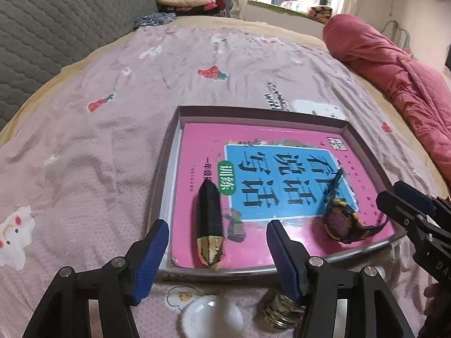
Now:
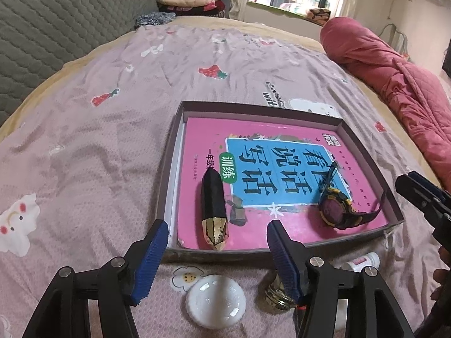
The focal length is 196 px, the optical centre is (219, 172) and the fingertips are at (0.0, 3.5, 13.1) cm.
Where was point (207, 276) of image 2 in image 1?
[203, 296]
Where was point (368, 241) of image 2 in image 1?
[374, 253]
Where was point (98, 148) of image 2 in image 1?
[91, 159]
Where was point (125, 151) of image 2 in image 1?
[120, 161]
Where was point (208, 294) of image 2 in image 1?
[204, 315]
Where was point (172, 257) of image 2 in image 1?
[166, 277]
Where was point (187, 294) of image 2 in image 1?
[182, 313]
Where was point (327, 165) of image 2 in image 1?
[333, 172]
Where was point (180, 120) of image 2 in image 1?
[176, 126]
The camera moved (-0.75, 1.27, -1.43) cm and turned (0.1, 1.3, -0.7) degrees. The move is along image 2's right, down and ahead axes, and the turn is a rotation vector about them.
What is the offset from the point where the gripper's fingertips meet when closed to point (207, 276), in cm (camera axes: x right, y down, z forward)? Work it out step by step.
Same point in image 1: (203, 296)
Lens distortion: too large to triangulate
Depth: about 15.0 cm
Right of the camera: about -1.0 cm
Down from the camera: about 8.8 cm
Offset = (right, down, depth) - fingertips = (-1.0, 8.8, 15.0) - (0.0, 3.5, 13.1) = (-1.0, 5.3, 1.9) cm
Between the fingers? no
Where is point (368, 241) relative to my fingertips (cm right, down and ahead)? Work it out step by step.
Same point in image 1: (374, 253)
Lens distortion: too large to triangulate
Depth: about 18.4 cm
Right of the camera: about 19.1 cm
Down from the camera: about 8.8 cm
Offset = (right, down, depth) - fingertips = (19.1, 8.8, 18.4) - (0.0, 3.5, 13.1) = (19.1, 5.3, 5.3) cm
Between the fingers? no
